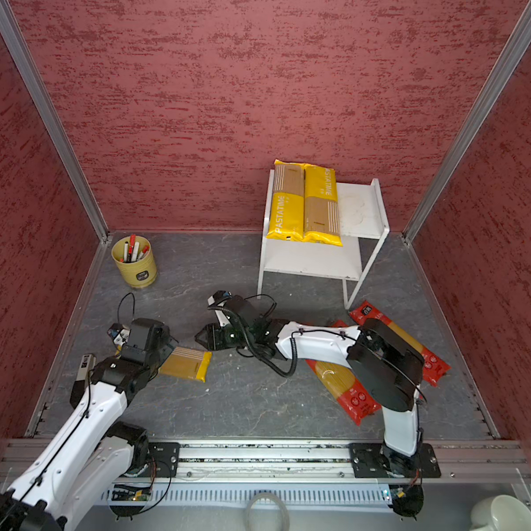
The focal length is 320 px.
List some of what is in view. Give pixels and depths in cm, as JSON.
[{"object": "white cable loop", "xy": [269, 495], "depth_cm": 71.4}, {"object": "yellow chopstick holder cup", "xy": [133, 256], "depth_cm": 102.2}]
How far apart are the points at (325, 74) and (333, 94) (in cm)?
5.9
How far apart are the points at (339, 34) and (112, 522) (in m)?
1.21
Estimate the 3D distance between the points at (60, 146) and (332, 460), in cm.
113.7
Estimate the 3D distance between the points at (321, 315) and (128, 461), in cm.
65.2
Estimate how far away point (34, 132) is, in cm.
87.1
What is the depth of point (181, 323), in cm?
99.4
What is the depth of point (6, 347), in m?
0.77
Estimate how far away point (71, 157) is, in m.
1.00
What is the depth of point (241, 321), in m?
0.70
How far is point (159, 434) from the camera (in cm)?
79.1
